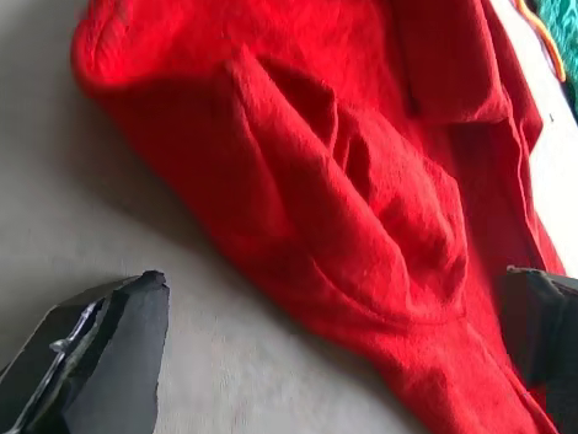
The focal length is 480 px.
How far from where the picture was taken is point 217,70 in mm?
90

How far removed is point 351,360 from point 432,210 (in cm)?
5.1

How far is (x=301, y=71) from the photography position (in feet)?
0.400

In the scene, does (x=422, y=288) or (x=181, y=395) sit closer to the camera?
(x=181, y=395)

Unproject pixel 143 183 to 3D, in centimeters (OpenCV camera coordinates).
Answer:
(-3.1, -0.7, 10.2)

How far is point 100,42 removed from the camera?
0.098 metres

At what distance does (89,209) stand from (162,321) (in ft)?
0.086

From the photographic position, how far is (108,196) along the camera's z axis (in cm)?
9.7

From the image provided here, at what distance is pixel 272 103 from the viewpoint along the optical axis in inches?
3.84

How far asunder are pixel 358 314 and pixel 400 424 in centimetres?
4.5

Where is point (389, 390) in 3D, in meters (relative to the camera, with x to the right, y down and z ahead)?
(0.030, 0.051, 0.140)

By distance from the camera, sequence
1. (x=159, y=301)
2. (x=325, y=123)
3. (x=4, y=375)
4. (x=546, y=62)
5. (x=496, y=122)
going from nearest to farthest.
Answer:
(x=4, y=375) → (x=159, y=301) → (x=325, y=123) → (x=496, y=122) → (x=546, y=62)

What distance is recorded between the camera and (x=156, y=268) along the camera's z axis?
0.330 ft

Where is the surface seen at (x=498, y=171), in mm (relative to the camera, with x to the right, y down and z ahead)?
(93, -20, 214)

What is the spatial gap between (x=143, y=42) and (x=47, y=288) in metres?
0.056

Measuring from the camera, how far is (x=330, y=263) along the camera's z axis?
112 mm

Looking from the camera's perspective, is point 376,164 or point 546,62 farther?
point 546,62

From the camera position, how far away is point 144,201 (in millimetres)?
102

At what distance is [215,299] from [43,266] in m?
0.037

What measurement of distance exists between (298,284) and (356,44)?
0.330 feet

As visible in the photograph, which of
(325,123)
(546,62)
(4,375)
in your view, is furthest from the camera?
(546,62)

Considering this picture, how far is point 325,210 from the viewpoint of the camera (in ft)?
0.346

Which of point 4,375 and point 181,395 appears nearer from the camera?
point 4,375
